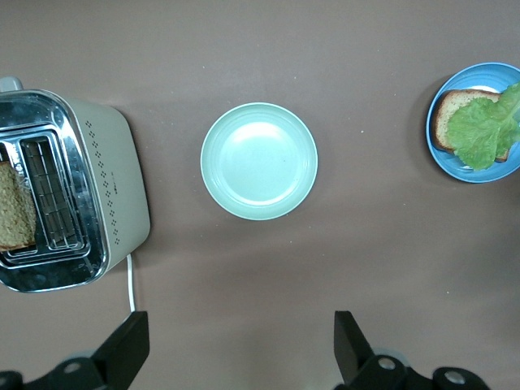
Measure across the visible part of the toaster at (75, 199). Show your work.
Real size ≈ 23.8 cm
Edges: (75, 99), (75, 285)
Size in pixels = 285 − 99 = 186 px
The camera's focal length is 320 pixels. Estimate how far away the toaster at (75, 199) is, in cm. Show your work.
Depth = focal length × real size / size in pixels = 320 × 23.8 / 186 = 40.9 cm
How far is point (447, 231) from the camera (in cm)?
58.5
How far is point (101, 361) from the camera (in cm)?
11.3
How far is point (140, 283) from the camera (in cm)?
59.7
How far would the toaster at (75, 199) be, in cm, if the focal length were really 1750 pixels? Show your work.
Depth = focal length × real size / size in pixels = 1750 × 23.8 / 186 = 223.9 cm
